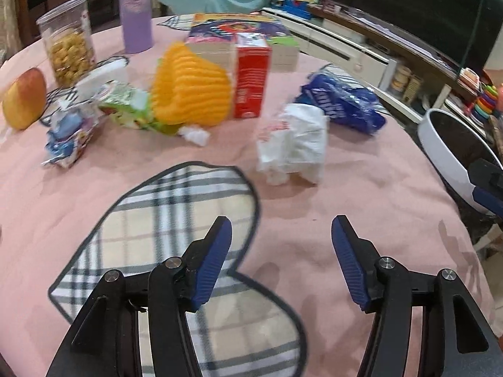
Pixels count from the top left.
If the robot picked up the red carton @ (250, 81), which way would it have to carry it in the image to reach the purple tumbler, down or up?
up
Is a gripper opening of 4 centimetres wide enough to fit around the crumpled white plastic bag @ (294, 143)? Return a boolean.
False
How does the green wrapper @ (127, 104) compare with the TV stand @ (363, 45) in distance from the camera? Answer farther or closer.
closer
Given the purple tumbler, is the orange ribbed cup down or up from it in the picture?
down
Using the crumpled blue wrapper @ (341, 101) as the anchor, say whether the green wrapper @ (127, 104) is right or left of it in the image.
left
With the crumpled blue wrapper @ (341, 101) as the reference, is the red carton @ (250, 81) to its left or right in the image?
left
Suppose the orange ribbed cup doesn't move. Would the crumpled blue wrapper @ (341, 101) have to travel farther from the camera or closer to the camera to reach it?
closer
